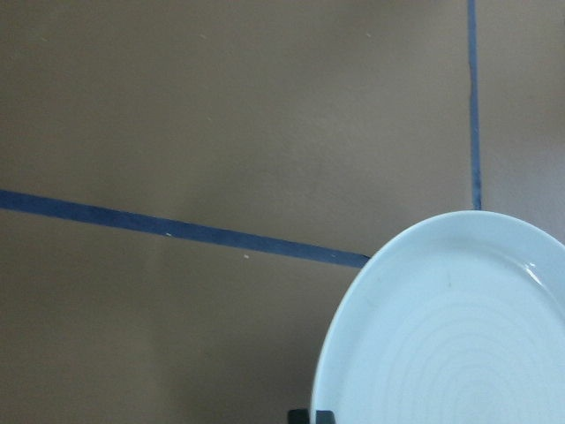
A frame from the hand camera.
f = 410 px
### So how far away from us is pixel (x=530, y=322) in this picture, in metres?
About 0.216 m.

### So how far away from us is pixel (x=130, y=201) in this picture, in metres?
Roughly 0.221 m from the viewpoint.

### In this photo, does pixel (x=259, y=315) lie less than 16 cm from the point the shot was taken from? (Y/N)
N.

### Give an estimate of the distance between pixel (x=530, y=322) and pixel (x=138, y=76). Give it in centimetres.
Somewhere around 25.4 cm.

